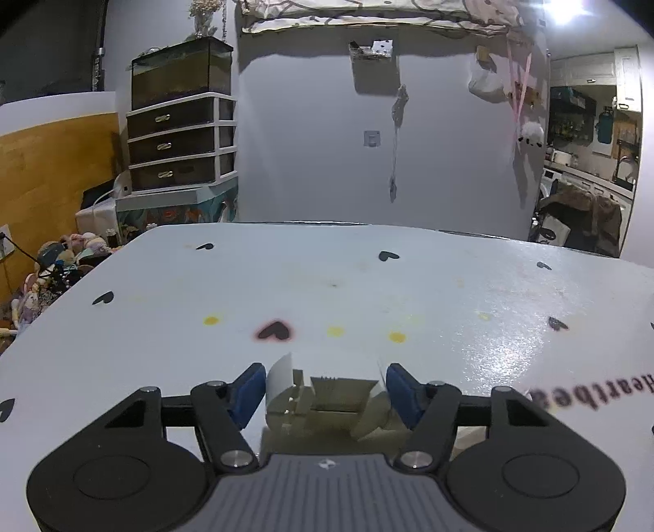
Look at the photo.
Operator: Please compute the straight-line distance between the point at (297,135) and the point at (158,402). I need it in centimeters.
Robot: 101.6 cm.
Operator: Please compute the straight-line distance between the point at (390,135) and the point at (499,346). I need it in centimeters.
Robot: 87.5 cm.
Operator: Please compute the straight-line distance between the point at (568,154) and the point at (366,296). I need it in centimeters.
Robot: 284.7 cm.
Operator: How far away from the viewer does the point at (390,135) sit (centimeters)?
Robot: 88.6 cm.
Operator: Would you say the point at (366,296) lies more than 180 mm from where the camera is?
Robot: Yes.
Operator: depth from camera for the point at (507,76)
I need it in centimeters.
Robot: 68.8 cm.
